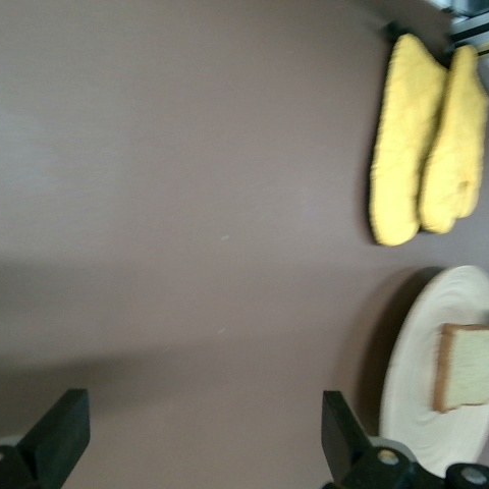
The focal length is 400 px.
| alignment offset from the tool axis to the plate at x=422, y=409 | Right 25.3 cm; down 17.2 cm |
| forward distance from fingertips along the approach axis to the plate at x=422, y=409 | 32.4 cm |
